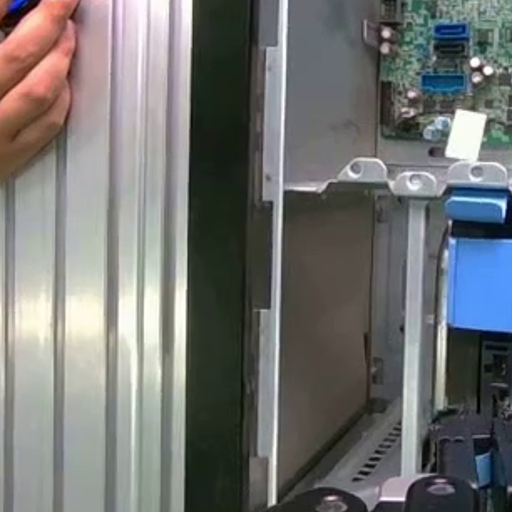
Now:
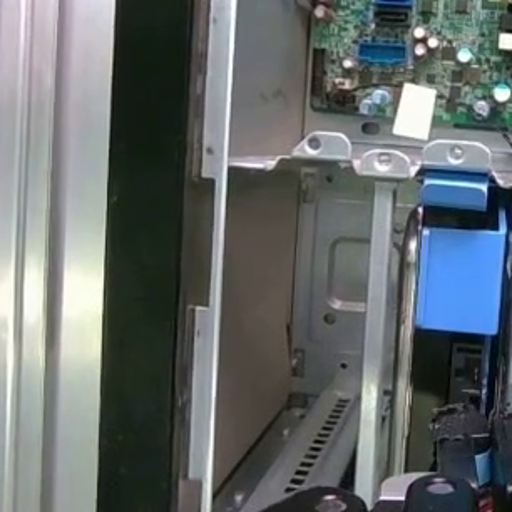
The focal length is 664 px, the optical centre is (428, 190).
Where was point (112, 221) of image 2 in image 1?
[192, 238]
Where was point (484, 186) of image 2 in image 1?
[502, 201]
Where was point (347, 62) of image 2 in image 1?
[411, 93]
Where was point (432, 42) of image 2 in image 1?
[488, 70]
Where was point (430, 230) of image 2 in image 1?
[457, 240]
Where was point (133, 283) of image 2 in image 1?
[209, 289]
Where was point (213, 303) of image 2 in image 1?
[274, 308]
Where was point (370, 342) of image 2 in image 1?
[410, 341]
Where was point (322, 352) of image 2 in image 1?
[398, 360]
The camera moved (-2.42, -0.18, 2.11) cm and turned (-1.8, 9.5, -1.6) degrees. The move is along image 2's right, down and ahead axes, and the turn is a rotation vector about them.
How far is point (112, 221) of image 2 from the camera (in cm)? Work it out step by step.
Match in image 1: (192, 238)
Lens distortion: small
Without the rotation = (192, 238) rotated by (1.8, -9.5, 1.6) degrees = (58, 211)
Disparity in x = 58 - 112 = -54 px
Pixels from centre = 58 - 428 = -370 px
Depth = (focal length · move right - pixels from centre · move ahead) / disparity = (664 · (-2.42) - (-370) · 2.11) / (-54) = (-1606.88 - (-780.7)) / (-54) = -826.18 / (-54) = 15.3 cm
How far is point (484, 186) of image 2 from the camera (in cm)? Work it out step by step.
Match in image 1: (502, 201)
Lens distortion: small
Without the rotation = (502, 201) rotated by (1.8, -9.5, 1.6) degrees = (392, 181)
Disparity in x = 392 - 484 = -92 px
Pixels from centre = 392 - 428 = -36 px
Depth = (focal length · move right - pixels from centre · move ahead) / disparity = (664 · (-2.42) - (-36) · 2.11) / (-92) = (-1606.88 - (-75.96)) / (-92) = -1530.92 / (-92) = 16.6 cm
